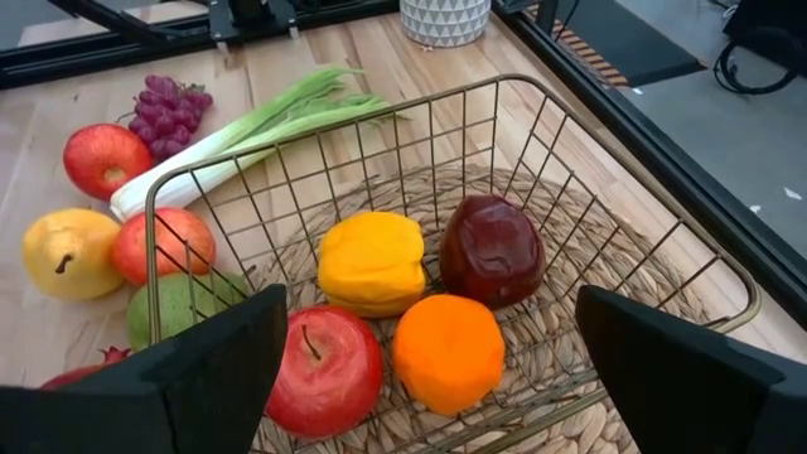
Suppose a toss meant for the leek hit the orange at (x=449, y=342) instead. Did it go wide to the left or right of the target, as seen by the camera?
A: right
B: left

A: right

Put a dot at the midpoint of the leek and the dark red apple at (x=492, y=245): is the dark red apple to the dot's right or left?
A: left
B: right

B: right

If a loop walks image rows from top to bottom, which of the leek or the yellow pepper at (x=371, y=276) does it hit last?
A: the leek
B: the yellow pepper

B: the yellow pepper

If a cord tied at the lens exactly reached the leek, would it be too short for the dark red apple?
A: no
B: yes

A: no

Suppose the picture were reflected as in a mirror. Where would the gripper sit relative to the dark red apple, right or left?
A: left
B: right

B: right

